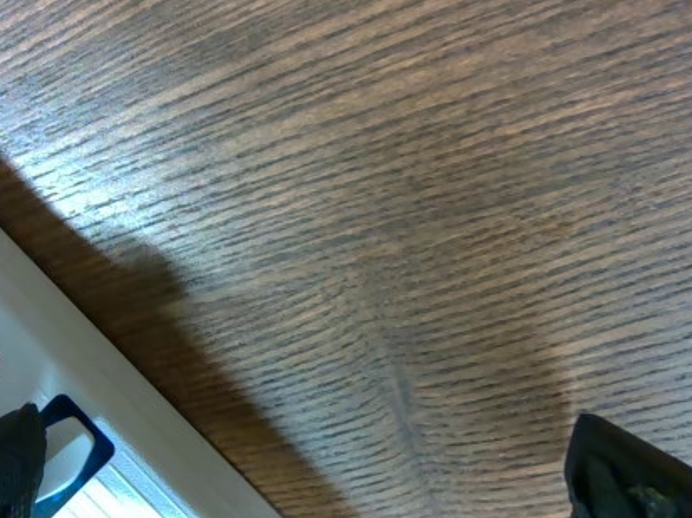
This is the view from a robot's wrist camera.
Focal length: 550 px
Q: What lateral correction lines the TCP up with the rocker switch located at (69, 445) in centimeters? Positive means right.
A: -4.4
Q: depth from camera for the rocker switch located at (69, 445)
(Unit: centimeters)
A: 10.0
